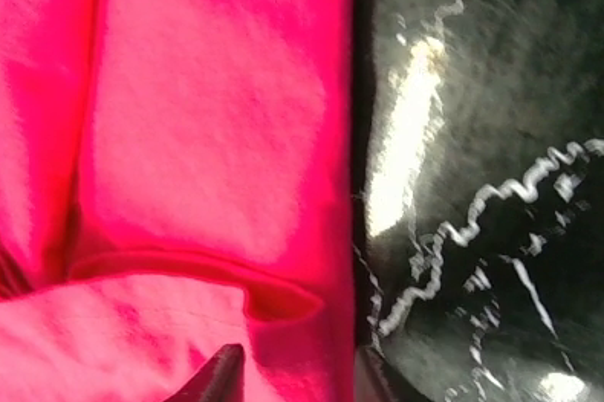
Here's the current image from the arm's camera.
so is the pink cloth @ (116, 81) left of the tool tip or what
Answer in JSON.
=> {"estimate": true}
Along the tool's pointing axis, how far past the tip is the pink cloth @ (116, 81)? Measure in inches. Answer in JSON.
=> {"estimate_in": 2.5}
